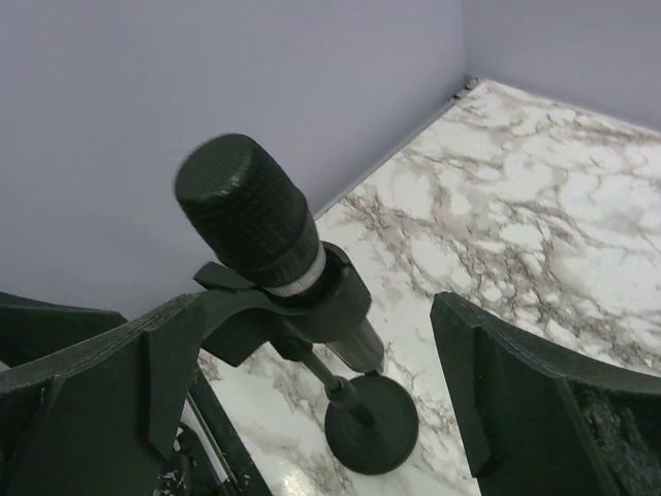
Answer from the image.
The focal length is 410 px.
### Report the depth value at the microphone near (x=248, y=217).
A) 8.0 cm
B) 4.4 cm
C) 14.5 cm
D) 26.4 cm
C) 14.5 cm

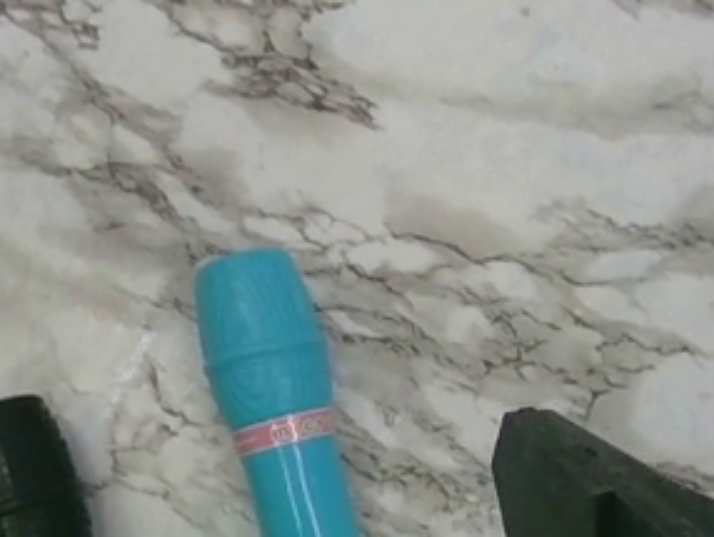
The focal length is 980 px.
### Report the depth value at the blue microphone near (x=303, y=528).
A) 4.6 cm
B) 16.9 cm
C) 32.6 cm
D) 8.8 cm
C) 32.6 cm

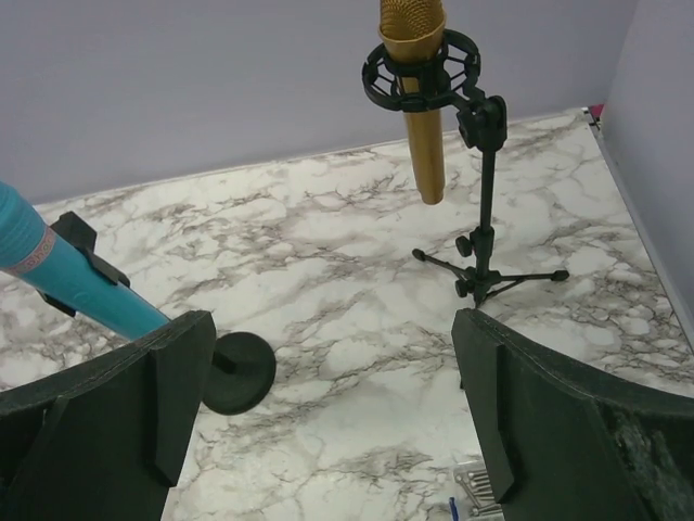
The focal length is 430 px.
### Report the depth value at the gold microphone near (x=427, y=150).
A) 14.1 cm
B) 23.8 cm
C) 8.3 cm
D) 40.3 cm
D) 40.3 cm

